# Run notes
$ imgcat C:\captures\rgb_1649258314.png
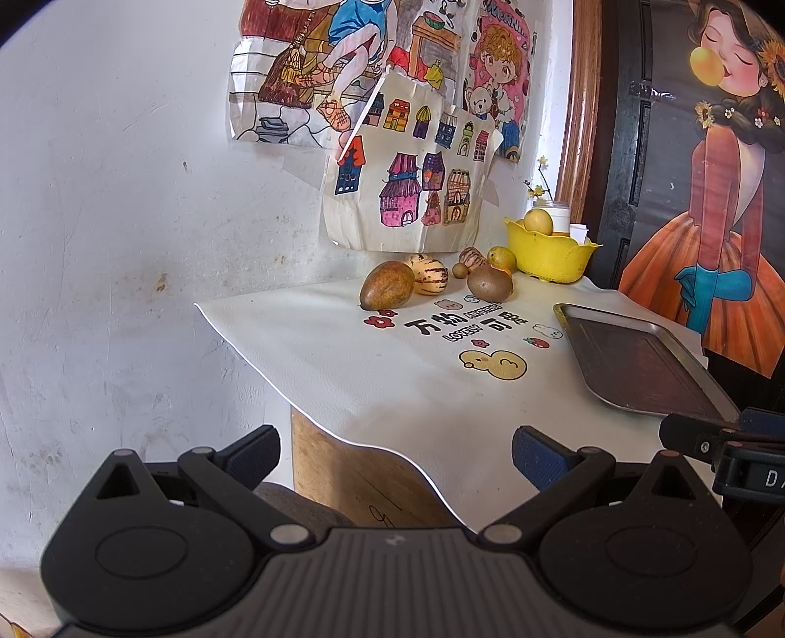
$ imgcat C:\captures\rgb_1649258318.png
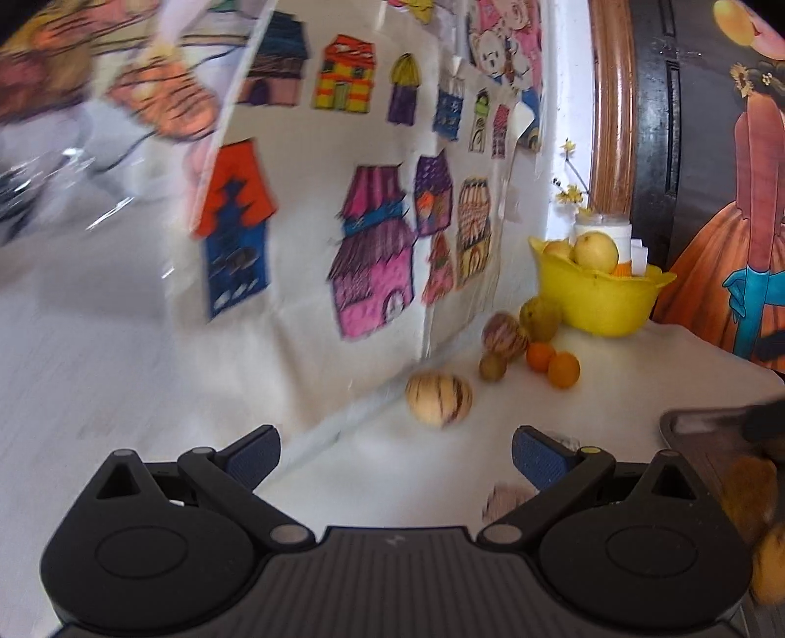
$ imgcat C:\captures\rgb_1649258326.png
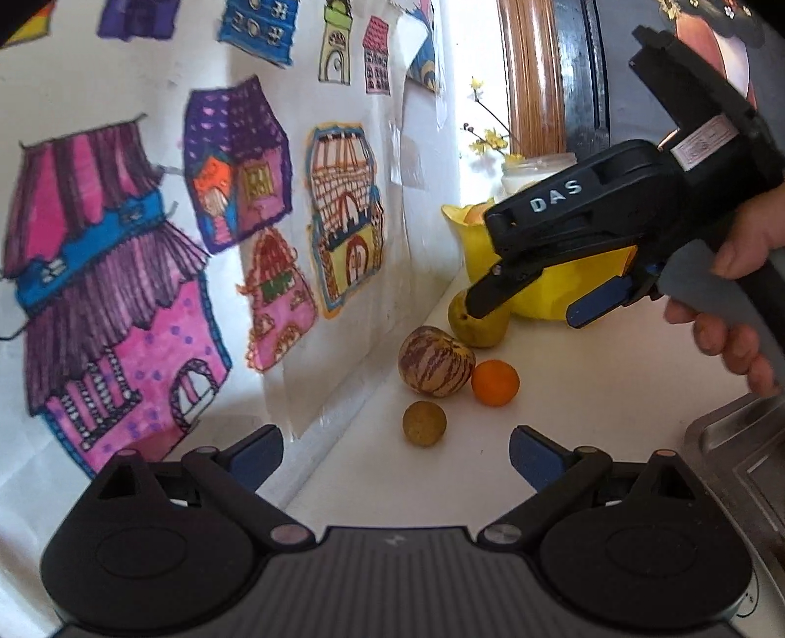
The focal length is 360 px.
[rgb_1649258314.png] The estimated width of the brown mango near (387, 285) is 0.058 m.
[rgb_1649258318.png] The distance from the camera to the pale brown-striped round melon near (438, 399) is 0.254 m.
